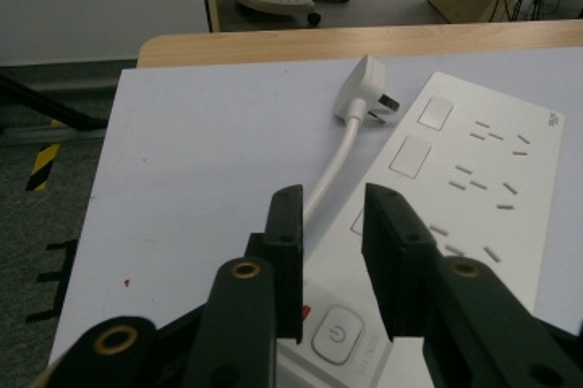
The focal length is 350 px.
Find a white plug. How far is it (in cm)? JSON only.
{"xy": [366, 91], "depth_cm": 21.3}
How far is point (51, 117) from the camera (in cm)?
108.2
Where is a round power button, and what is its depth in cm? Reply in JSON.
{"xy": [337, 337], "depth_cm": 12.1}
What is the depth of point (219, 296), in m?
0.06
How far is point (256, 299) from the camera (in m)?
0.06
